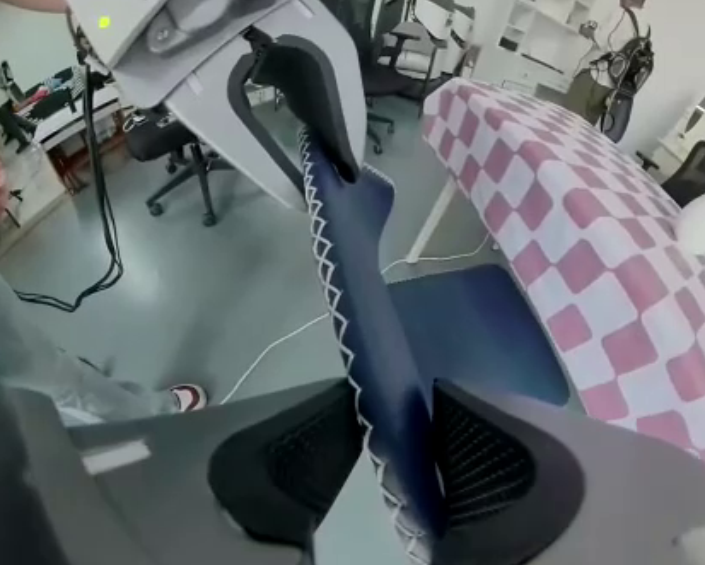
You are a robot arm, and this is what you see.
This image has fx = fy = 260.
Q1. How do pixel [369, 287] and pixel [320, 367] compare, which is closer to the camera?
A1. pixel [369, 287]

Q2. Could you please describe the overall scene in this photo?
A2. This is an indoor room with a grey-green floor, where black-tipped gripper fingers are around a dark blue piece with white zigzag edging, next to a flat blue surface. A table with a pink and white checkered cloth stands on the right, and another gripper-like device is at the top. Black office chairs, desks and cables can be seen around the room, along with part of someone's leg and shoe on the left.

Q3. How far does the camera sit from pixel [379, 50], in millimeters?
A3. 1624

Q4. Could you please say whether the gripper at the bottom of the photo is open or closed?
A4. Closed on the blue piece

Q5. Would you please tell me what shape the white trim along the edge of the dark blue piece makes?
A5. The white trim makes a zigzag shape.

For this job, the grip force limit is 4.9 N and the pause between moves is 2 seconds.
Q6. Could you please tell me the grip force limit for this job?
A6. 4.9 N

